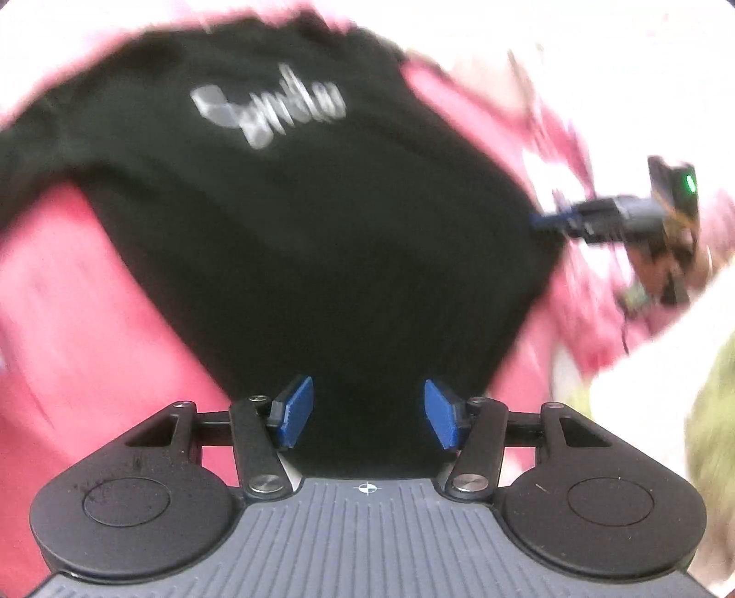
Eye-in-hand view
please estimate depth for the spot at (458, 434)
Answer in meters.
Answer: 0.090 m
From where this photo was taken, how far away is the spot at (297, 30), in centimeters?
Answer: 39.8 cm
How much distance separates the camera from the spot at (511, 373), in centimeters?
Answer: 31.1 cm
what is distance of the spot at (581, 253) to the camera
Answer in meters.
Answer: 0.482 m
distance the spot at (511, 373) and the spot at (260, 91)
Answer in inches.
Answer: 15.1 in
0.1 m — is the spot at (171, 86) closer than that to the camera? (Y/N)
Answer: N
